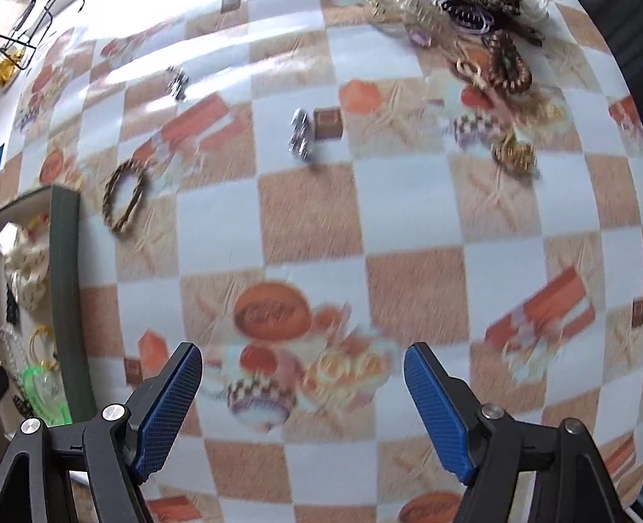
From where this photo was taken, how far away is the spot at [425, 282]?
196 mm

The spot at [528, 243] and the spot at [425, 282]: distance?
83 mm

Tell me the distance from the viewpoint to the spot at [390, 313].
198 mm

